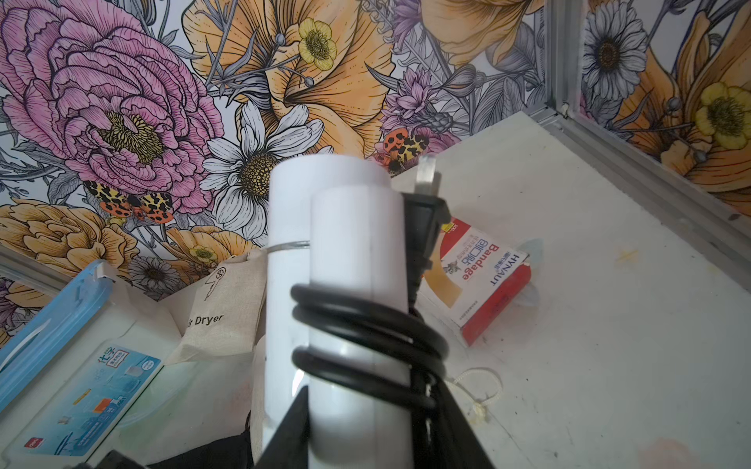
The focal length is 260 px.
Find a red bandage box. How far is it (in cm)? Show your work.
Pixel: (484, 284)
Endpoints: (439, 317), (495, 242)
Apparent size = √((495 - 439)² + (317 - 242)²) = 94 px
Physical size ≈ 10.1 cm
Depth = focal length × physical size / apparent size = 260 × 10.1 / 94 = 27.9 cm
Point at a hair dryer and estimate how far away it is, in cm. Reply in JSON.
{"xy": [349, 243], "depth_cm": 7.9}
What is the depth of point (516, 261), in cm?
27.5
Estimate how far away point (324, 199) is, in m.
0.083
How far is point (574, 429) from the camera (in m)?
0.216
